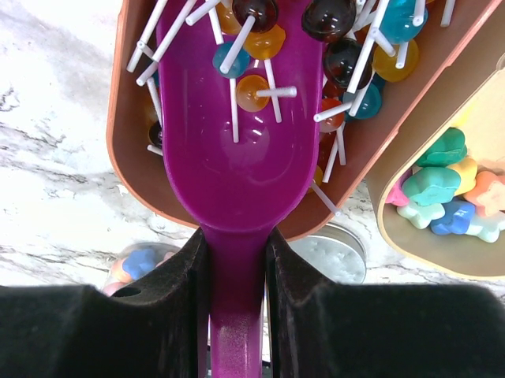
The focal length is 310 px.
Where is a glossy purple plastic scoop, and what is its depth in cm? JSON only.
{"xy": [241, 187], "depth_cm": 13.2}
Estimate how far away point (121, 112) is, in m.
0.123
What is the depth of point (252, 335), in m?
0.130
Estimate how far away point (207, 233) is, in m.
0.119
